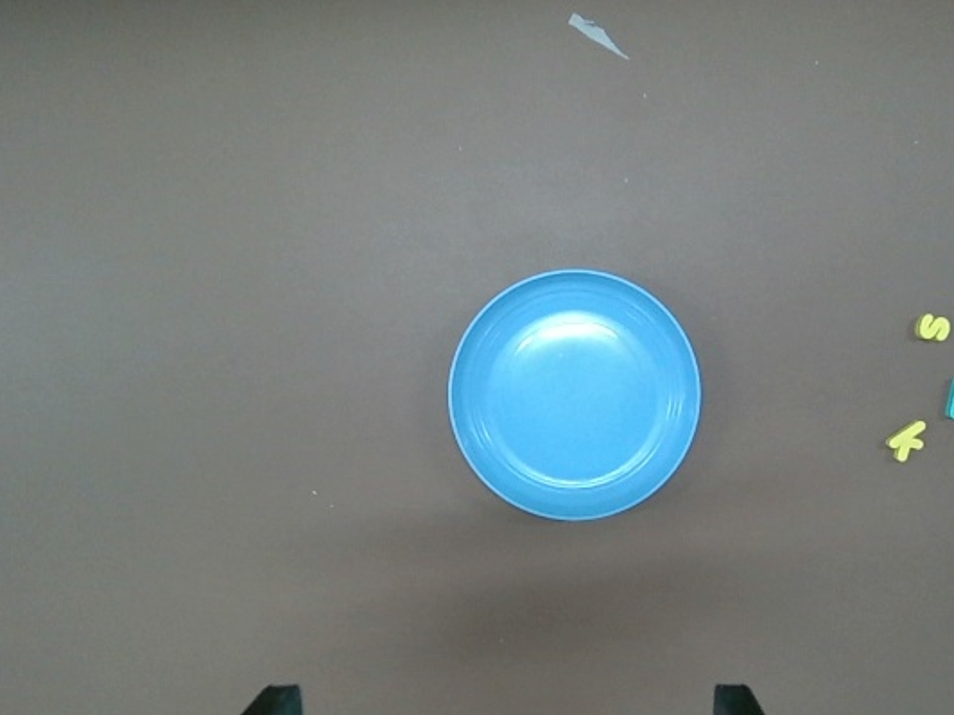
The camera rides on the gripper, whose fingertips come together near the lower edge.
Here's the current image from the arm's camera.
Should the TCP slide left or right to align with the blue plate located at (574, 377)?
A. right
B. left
A

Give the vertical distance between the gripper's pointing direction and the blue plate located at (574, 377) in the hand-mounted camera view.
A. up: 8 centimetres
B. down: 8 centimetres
A

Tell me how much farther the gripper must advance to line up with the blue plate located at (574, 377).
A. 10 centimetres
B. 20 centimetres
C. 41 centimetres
C

